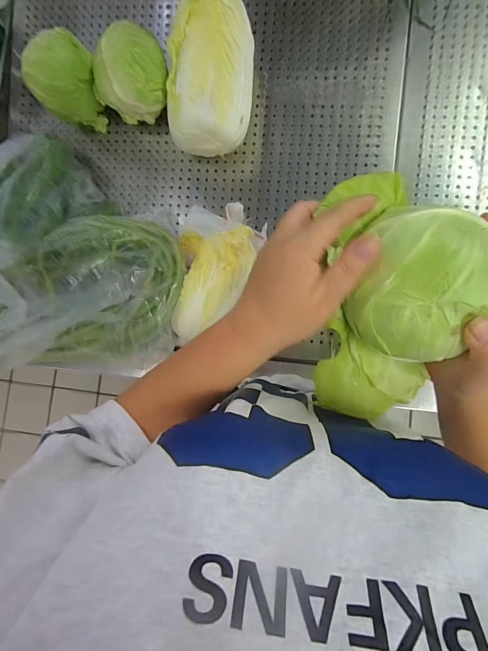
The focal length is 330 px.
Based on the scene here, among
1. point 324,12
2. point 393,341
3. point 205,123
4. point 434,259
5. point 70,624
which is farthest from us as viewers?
point 324,12

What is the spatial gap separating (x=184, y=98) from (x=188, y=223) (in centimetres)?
17.8

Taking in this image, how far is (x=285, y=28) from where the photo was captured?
1.753ft

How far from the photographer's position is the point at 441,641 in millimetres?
144

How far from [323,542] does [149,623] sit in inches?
3.47

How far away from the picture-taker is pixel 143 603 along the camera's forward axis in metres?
0.148

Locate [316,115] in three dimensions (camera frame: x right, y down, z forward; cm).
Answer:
(11.6, -33.7, 53.7)

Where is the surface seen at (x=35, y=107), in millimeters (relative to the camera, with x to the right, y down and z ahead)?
(-368, -385, 590)

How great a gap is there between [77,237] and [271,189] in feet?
1.024

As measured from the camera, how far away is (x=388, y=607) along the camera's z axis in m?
0.151

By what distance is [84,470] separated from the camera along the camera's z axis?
25.4 cm

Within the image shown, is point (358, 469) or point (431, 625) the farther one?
point (358, 469)

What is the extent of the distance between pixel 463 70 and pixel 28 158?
0.671 m

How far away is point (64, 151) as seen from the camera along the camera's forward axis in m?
0.539

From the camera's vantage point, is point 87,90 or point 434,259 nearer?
point 434,259

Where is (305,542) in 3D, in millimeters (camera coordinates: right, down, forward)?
(32, 111, 172)

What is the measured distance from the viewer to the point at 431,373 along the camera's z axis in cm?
29.2

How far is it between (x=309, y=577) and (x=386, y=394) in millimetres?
173

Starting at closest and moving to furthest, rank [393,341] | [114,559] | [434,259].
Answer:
[114,559] → [434,259] → [393,341]

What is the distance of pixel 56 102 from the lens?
0.506 meters

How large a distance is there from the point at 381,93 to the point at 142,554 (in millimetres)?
650

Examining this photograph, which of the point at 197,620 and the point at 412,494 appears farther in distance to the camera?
the point at 412,494

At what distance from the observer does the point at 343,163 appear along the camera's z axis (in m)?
0.537
